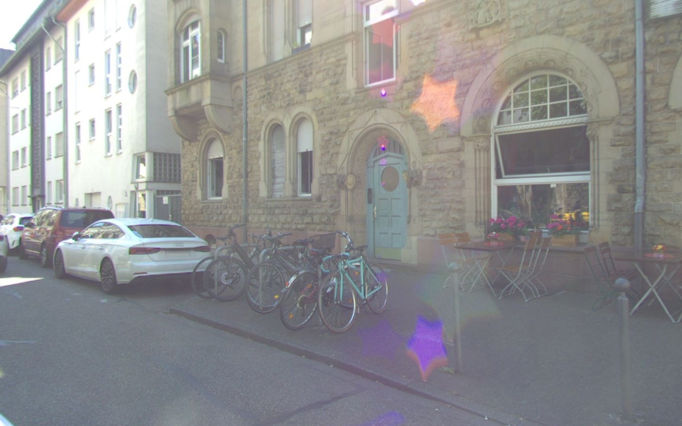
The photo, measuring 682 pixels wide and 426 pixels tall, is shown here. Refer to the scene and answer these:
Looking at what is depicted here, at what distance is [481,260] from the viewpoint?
8380 mm

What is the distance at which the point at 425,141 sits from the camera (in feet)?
30.6

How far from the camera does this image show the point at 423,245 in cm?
939

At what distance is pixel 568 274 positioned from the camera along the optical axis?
7243 millimetres

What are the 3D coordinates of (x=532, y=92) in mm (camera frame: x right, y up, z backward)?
(3400, 2070, -7998)

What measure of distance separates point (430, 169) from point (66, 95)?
26.6 metres

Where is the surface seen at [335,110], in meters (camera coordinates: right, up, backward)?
(-0.12, 2.43, -11.37)

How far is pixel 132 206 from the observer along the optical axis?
69.8 feet

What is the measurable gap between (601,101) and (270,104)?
891 centimetres

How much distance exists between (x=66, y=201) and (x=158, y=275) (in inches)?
921

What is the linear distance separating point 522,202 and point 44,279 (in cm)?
1085

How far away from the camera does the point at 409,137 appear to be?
31.8 feet

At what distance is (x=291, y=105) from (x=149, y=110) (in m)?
9.92

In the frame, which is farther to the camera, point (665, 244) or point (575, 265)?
point (575, 265)

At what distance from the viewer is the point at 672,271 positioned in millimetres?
6158

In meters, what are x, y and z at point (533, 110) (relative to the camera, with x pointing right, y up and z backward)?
(3.46, 1.78, -8.10)

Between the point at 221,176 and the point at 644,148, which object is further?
the point at 221,176

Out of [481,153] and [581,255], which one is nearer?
[581,255]

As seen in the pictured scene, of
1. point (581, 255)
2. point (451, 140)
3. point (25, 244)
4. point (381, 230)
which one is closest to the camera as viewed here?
point (581, 255)

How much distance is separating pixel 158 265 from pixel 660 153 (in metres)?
8.38

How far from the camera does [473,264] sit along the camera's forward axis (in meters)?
8.46

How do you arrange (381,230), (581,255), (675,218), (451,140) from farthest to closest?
(381,230), (451,140), (581,255), (675,218)

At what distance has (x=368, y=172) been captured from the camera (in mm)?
11116
